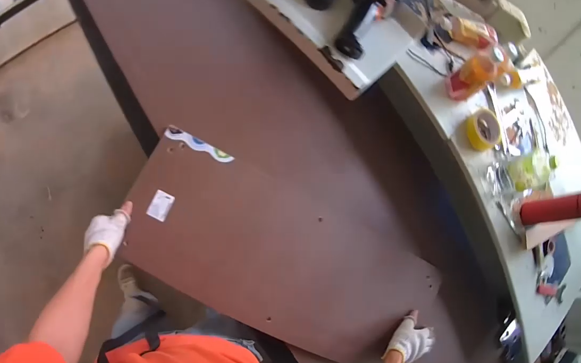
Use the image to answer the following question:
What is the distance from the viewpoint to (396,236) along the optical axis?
774 millimetres

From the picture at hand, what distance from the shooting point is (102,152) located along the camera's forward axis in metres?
1.42

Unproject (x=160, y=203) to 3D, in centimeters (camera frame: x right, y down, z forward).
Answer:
(-27.4, 4.8, 65.7)

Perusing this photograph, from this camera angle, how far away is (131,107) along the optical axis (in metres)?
0.70

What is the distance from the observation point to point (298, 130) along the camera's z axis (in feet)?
2.41

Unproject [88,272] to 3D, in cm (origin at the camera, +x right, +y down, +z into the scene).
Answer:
(-33.9, 16.5, 47.2)

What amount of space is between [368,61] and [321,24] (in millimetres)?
96

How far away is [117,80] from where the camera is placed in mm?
703

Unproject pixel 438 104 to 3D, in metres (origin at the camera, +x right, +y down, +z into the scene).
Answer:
(0.360, -0.172, 0.710)

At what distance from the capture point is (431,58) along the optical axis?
73.5cm

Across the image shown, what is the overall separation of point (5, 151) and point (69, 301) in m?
1.47

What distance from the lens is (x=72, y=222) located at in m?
1.34

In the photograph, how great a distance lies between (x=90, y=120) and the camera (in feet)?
4.62

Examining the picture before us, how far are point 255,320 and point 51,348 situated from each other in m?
0.45

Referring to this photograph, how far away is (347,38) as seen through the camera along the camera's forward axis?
0.48m

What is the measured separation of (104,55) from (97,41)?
2.17 inches
